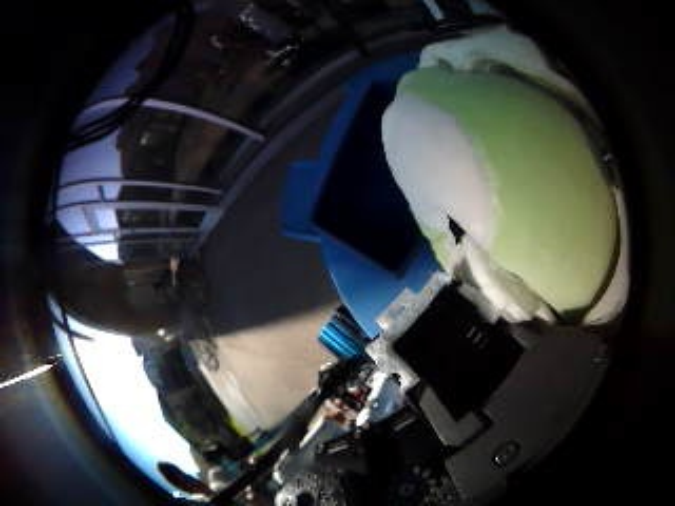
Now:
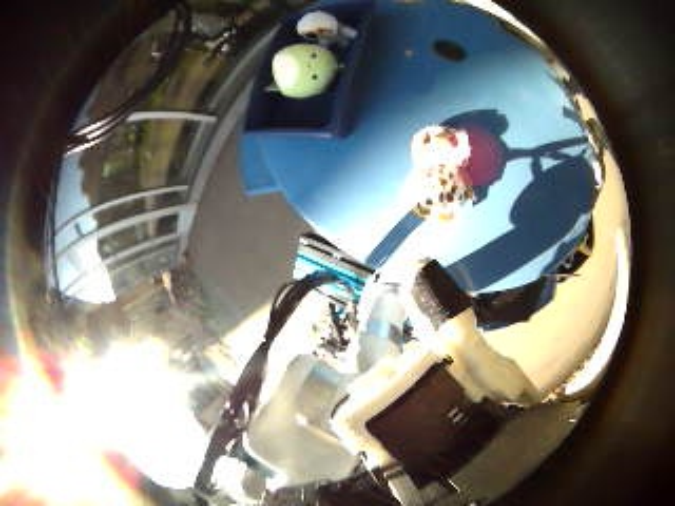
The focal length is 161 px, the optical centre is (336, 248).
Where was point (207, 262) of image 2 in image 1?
[221, 265]
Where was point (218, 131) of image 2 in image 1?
[263, 150]
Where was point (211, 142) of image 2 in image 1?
[255, 158]
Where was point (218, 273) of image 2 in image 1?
[228, 279]
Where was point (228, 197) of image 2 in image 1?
[259, 215]
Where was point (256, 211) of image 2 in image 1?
[283, 239]
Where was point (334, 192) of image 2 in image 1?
[378, 297]
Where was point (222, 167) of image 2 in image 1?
[259, 185]
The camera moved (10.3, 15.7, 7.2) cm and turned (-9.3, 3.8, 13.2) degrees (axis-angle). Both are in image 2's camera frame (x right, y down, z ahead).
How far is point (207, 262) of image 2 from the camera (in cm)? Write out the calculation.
Same point in image 1: (221, 265)
Lens distortion: too large to triangulate
Depth ≈ 238.0 cm
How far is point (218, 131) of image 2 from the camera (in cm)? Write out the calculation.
Same point in image 1: (263, 150)
Lens distortion: too large to triangulate
Depth ≈ 116.0 cm
